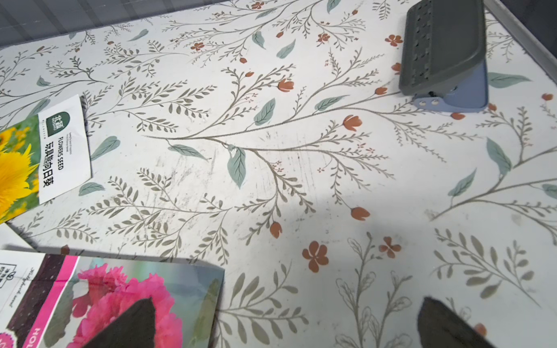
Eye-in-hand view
Where in the image can you see a hollyhock packet? Not visible? Then just say "n/a".
Answer:
81,312
